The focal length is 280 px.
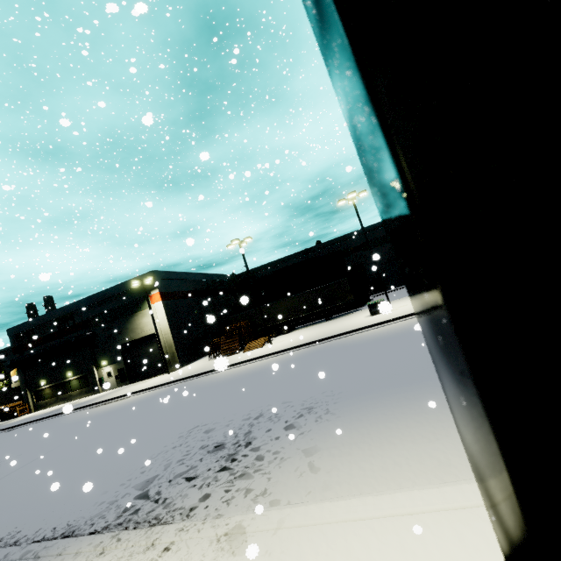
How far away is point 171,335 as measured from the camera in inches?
1171

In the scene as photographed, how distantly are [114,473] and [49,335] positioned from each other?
34.5 meters

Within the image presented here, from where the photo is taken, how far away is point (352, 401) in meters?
8.25

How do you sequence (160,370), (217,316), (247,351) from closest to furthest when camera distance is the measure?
(247,351) < (160,370) < (217,316)

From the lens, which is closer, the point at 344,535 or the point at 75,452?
the point at 344,535

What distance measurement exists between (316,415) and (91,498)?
6417mm

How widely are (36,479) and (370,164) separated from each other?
51.5 ft

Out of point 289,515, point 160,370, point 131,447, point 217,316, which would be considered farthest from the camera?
point 217,316

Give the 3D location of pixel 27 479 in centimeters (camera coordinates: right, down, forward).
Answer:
(-967, 763, 1073)

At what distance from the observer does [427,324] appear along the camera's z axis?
34 centimetres

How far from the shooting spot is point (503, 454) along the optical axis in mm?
229

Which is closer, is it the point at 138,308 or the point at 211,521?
the point at 211,521

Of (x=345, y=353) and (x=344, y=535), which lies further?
(x=345, y=353)

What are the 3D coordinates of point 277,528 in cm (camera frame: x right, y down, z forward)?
(-4, 360, 408)

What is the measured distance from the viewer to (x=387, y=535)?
3.44 m

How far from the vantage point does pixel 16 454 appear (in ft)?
51.4

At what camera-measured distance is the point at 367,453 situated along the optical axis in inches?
220

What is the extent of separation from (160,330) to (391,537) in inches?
1201

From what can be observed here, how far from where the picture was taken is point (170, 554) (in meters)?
4.27

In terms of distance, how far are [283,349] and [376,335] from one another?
6.89 meters

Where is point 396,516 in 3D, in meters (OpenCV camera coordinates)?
(1.51, 3.08, 3.66)

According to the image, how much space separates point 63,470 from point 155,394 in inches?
402

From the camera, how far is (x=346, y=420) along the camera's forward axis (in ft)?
23.8
